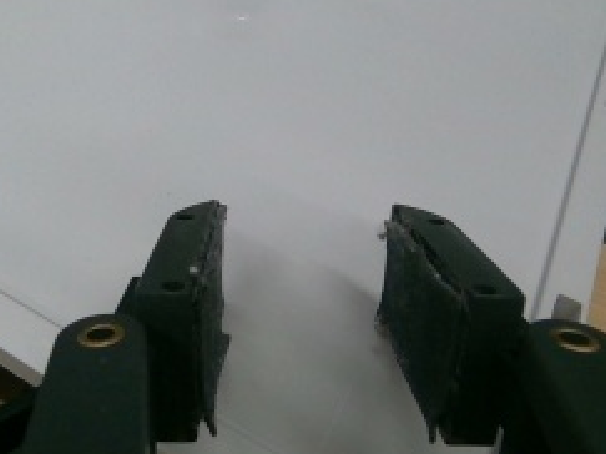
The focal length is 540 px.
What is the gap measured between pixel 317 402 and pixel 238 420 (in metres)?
0.016

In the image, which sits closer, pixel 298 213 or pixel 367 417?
pixel 367 417

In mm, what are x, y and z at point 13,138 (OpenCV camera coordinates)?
(-91, -28, 164)

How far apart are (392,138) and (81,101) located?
0.343 ft

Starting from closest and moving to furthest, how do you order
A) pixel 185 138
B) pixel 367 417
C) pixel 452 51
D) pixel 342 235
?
pixel 367 417
pixel 342 235
pixel 185 138
pixel 452 51

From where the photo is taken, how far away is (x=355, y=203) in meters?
0.160

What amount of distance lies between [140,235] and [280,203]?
0.041 metres

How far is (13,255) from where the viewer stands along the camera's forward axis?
0.442 ft

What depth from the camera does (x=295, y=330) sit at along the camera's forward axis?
0.120 meters

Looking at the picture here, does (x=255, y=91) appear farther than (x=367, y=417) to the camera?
Yes

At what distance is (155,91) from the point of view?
18.5 cm

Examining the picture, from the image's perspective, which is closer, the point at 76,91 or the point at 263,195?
the point at 263,195

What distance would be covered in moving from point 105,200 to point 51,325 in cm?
4.2

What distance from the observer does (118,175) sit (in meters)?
0.159

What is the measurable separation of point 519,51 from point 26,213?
18.7 cm

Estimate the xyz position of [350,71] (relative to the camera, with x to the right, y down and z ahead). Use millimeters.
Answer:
(17, -57, 201)

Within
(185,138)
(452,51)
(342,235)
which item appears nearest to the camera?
(342,235)

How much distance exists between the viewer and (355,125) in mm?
183

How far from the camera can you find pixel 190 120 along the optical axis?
177 millimetres

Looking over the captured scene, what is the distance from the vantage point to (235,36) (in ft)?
0.688

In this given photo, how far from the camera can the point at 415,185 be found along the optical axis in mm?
167

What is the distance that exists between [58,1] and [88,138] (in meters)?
0.085

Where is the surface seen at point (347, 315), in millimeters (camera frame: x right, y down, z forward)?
(10, 20, 125)
